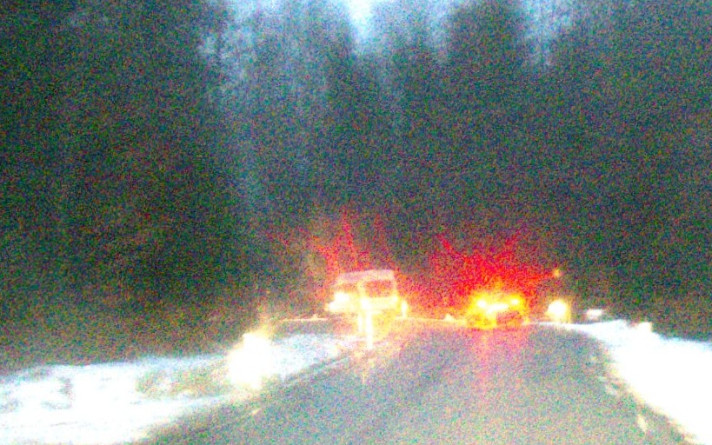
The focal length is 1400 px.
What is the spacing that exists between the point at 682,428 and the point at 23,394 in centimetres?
1058

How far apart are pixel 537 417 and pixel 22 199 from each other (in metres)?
17.3

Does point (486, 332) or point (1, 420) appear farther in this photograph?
point (486, 332)

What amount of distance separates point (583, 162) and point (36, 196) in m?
37.4

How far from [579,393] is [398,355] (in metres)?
18.3

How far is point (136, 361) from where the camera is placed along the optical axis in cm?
2832

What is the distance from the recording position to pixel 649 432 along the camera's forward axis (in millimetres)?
15408

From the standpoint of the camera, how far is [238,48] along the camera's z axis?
2845cm

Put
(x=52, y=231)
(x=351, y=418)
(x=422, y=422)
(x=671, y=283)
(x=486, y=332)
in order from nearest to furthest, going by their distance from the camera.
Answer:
(x=422, y=422)
(x=351, y=418)
(x=52, y=231)
(x=486, y=332)
(x=671, y=283)

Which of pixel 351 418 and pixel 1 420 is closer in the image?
pixel 351 418

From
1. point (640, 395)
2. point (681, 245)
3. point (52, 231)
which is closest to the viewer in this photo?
point (640, 395)

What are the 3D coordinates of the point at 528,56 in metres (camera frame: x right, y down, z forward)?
(7.96, -7.33, 64.76)

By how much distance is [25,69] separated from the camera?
31.9 m

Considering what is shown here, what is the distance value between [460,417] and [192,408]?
16.4ft

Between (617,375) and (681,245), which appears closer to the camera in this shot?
(617,375)

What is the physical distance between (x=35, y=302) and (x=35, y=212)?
4.39m

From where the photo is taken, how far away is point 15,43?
31818mm

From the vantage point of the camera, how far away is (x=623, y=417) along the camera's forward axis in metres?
17.0

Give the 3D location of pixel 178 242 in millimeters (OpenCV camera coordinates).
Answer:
(-5137, 586, 41900)

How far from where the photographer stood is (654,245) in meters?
59.2

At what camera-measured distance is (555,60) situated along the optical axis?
64.7 m

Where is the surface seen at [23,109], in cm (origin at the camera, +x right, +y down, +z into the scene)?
(-729, -236, 3227)

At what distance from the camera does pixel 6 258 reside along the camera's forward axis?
28309 mm
